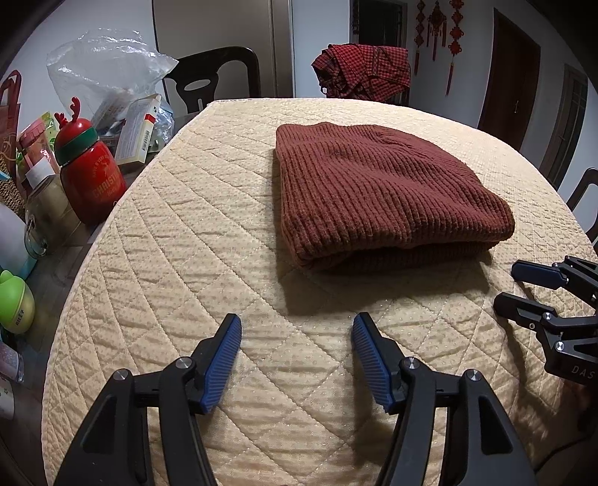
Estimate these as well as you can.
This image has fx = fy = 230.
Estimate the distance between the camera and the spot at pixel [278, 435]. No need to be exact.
It's roughly 9cm from the lens.
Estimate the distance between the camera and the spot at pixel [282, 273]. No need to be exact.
It's roughly 15cm from the lens.
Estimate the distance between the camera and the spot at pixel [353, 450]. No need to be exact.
It's roughly 8cm from the lens.
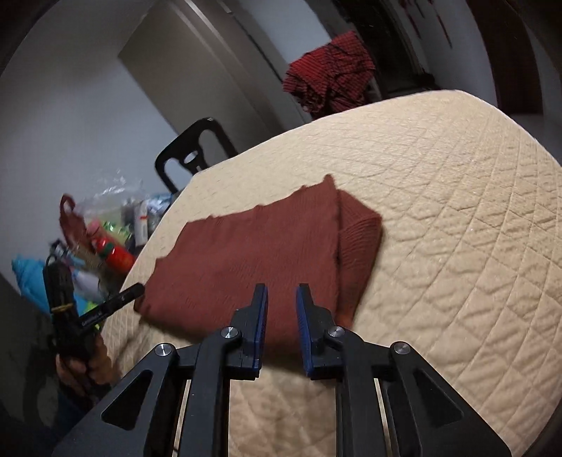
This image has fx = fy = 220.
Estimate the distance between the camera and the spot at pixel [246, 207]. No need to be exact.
It's roughly 36cm from the lens.
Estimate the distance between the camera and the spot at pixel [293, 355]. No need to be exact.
It's roughly 15cm from the lens.
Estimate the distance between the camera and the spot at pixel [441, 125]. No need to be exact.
It's roughly 22cm from the lens.
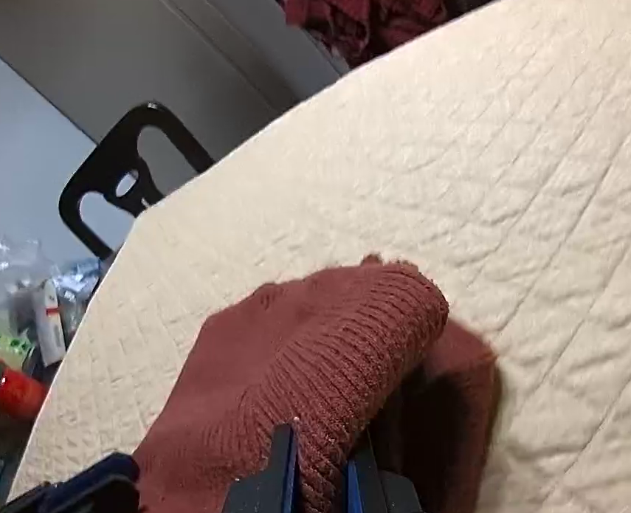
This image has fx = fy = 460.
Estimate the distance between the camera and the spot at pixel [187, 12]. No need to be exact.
It's roughly 102cm from the lens.
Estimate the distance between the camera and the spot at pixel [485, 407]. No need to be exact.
It's roughly 15cm from the lens.
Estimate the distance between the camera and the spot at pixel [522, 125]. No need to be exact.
It's roughly 26cm from the lens.
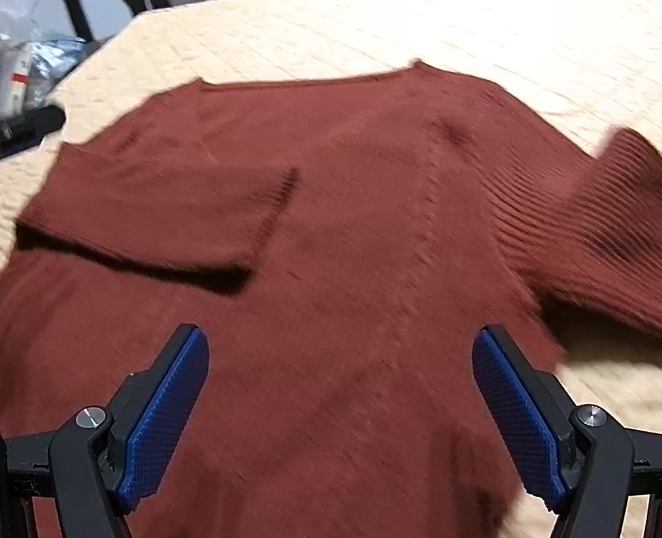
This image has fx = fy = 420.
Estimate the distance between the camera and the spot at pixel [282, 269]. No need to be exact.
It's roughly 20cm from the lens.
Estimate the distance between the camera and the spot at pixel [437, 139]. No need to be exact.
It's roughly 22cm from the lens.
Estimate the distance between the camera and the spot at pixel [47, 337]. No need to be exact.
It's roughly 20cm from the lens.
